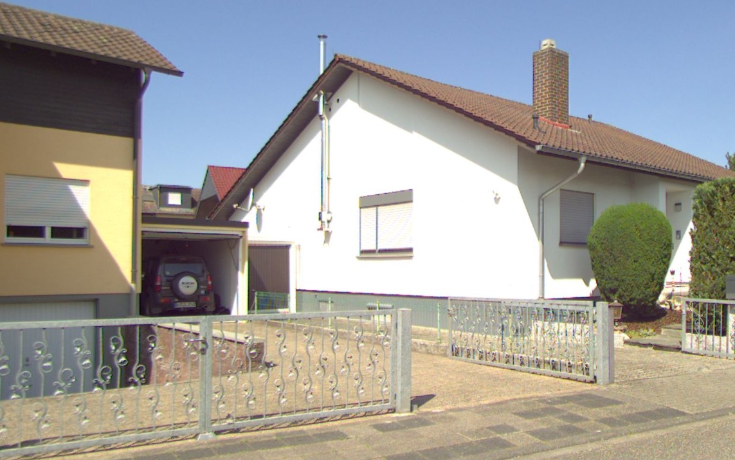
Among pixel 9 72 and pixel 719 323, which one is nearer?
pixel 719 323

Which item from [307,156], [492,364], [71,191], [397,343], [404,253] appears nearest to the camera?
[397,343]

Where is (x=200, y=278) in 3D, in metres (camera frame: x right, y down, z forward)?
(-4.25, 1.20, 16.67)

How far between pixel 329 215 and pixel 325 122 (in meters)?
2.76

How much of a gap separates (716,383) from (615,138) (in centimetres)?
965

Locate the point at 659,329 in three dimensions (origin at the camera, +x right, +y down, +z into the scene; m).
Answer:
(5.41, 1.77, 11.24)

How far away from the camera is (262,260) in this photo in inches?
800

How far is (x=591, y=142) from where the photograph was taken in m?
13.2

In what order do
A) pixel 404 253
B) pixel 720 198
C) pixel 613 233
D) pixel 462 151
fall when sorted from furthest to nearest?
pixel 404 253, pixel 462 151, pixel 613 233, pixel 720 198

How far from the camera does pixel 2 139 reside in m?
12.9

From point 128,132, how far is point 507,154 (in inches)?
321

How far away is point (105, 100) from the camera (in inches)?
550

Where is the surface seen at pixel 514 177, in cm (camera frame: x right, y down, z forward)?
(319, -110, 1351)

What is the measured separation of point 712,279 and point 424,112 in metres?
7.90

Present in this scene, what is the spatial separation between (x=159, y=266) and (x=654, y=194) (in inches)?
493

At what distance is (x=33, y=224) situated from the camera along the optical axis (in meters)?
13.2

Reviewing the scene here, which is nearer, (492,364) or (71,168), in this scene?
(492,364)

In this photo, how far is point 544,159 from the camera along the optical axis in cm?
1408

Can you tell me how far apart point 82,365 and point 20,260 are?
2477 mm

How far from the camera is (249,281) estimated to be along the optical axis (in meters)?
20.1

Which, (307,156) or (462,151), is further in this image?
(307,156)

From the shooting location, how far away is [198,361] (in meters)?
10.4

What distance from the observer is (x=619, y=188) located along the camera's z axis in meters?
15.8
